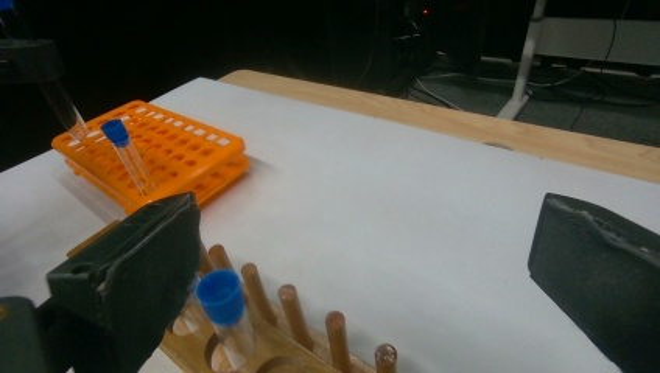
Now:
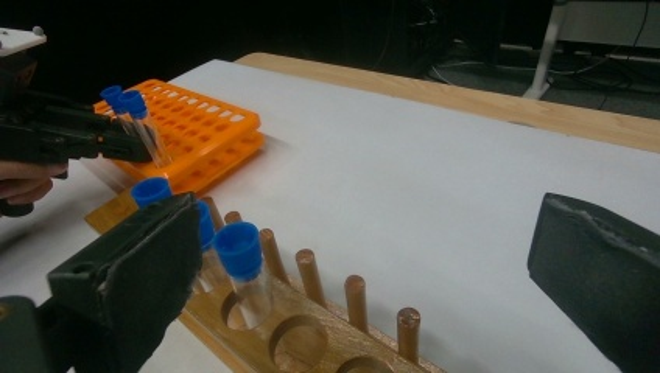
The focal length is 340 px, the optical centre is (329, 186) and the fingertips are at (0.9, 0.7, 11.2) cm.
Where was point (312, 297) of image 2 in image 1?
[293, 334]
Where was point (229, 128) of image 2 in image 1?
[215, 152]
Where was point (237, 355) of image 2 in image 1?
out of view
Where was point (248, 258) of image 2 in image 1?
[229, 307]
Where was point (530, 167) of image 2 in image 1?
[505, 190]
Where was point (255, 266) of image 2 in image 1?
[237, 311]
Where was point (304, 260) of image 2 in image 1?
[286, 296]
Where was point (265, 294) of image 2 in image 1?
[248, 335]
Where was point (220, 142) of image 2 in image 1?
[205, 166]
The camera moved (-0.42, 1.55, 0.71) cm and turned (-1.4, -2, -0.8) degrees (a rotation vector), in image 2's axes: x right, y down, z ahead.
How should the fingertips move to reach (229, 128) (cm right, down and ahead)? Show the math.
In image 1: (215, 152)
Lens distortion: small, but the point shifts too little to triangulate reliably
Depth ≈ 34.4 cm
Right of the camera = (x - centre x) · depth / focal length = (229 - 329) · 34.4 / 340 = -10.1 cm
Down from the camera = (y - centre y) · depth / focal length = (128 - 186) · 34.4 / 340 = -5.9 cm
Offset = (right, down, depth) - fingertips = (-10.1, -5.9, 34.4) - (0.9, 0.7, 11.2) = (-11.0, -6.6, 23.2) cm
Between the fingers? no
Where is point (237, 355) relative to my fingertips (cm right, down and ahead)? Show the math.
In image 1: out of view, so can't triangulate
Depth ≈ 13.3 cm
Right of the camera = (x - centre x) · depth / focal length = (237 - 329) · 13.3 / 340 = -3.6 cm
Down from the camera = (y - centre y) · depth / focal length = (355 - 186) · 13.3 / 340 = 6.6 cm
Offset = (right, down, depth) - fingertips = (-3.6, 6.6, 13.3) - (0.9, 0.7, 11.2) = (-4.5, 5.9, 2.1) cm
Between the fingers? no
